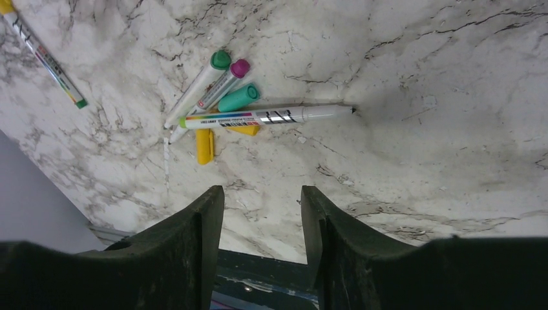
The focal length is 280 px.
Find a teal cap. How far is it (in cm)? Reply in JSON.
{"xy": [242, 97], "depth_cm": 18.4}
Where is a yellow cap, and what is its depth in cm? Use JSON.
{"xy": [208, 148], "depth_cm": 24.4}
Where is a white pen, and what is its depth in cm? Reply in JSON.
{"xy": [295, 114], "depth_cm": 17.3}
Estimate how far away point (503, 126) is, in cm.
13.3
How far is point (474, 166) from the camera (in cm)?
15.2
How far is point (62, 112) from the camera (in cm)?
35.0
